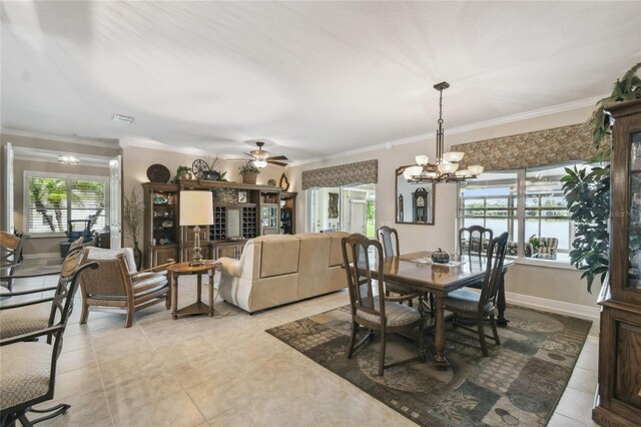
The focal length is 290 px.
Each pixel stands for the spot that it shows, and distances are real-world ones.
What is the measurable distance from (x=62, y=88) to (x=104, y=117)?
1.04 m

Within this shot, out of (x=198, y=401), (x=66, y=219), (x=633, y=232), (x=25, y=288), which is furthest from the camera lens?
(x=66, y=219)

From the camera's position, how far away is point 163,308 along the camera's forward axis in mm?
3775

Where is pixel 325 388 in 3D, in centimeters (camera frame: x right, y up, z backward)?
(3, -128, -211)

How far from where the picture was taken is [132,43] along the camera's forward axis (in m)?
2.41

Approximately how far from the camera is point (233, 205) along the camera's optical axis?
675 cm

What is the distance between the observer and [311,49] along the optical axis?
2.51 metres

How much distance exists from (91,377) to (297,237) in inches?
94.7

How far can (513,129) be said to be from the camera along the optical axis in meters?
4.18

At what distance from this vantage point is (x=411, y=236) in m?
5.34

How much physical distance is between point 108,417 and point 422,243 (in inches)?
184

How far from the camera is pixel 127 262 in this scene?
336cm

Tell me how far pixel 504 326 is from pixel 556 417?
5.01ft

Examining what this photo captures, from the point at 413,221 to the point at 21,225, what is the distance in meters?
9.39

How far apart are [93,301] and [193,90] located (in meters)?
2.65

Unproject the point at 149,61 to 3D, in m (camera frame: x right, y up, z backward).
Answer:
(-1.60, 1.43, -2.70)

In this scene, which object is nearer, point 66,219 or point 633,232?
point 633,232

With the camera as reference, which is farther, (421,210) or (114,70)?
(421,210)

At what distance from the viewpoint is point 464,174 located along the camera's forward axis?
317 centimetres

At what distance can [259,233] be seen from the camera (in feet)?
23.4

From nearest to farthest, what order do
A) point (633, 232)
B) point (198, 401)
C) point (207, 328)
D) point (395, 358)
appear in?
point (633, 232), point (198, 401), point (395, 358), point (207, 328)

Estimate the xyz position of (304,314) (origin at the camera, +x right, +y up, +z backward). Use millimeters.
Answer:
(-193, -1252, -3580)

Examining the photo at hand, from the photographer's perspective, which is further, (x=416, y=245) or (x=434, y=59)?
(x=416, y=245)
